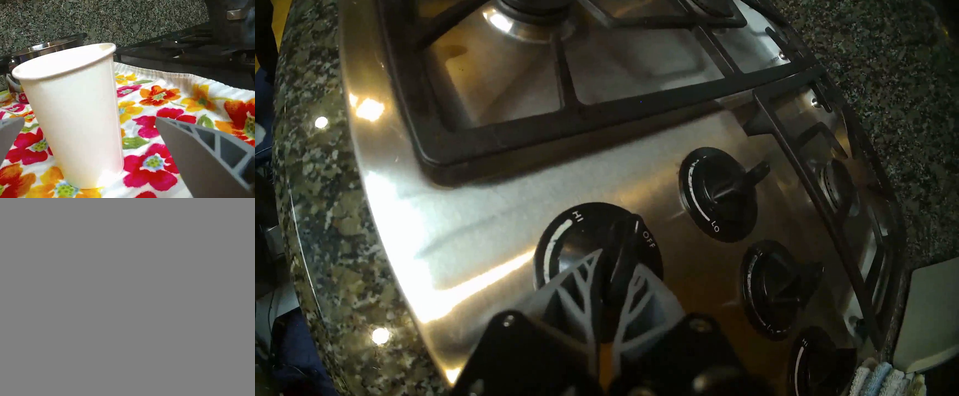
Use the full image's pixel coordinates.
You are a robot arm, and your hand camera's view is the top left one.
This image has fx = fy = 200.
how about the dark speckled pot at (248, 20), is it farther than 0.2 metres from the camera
Yes

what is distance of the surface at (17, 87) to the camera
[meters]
0.379 metres

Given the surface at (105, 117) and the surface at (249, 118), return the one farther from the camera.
The surface at (249, 118)

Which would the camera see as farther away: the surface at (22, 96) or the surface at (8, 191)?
The surface at (22, 96)

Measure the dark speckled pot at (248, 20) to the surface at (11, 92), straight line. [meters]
0.460 metres

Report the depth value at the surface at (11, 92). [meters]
0.393 metres

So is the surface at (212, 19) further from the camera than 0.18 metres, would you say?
Yes

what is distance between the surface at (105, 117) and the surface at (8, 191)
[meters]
0.122 metres

